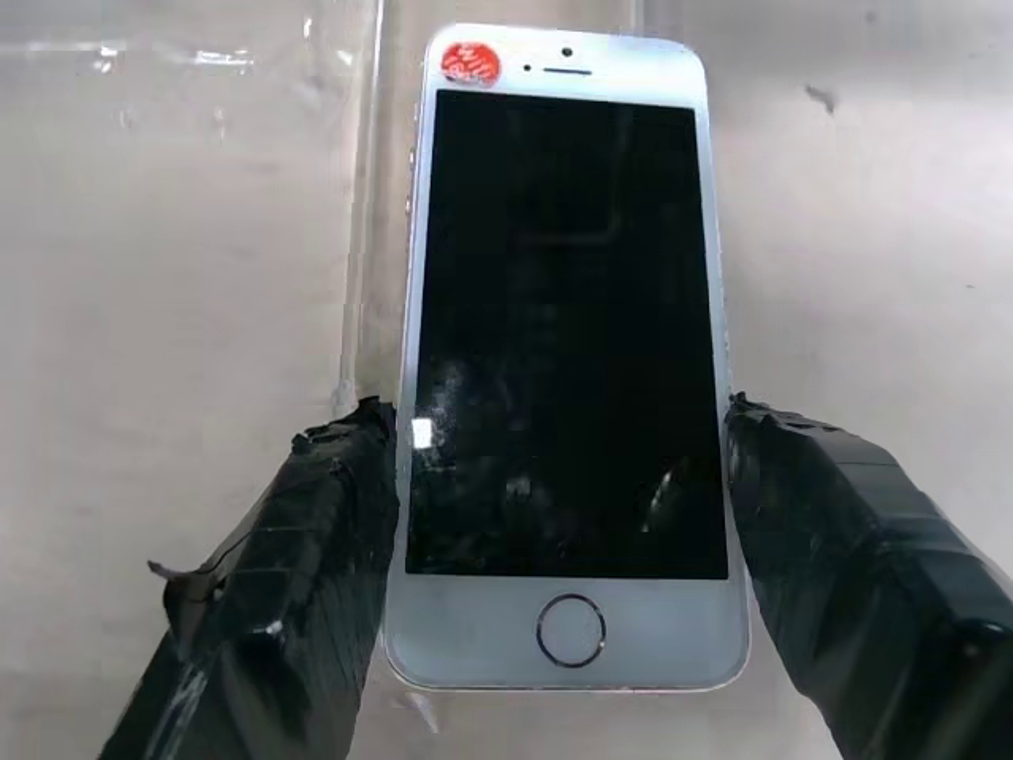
Can the hand, opened 30 millimeters, get around the white smartphone? no
camera to the white smartphone distance pls
In millimeters, please. Roughly is fine. 104 millimeters
What is the longest dimension of the white smartphone? In millimeters, please. Roughly is fine. 115 millimeters
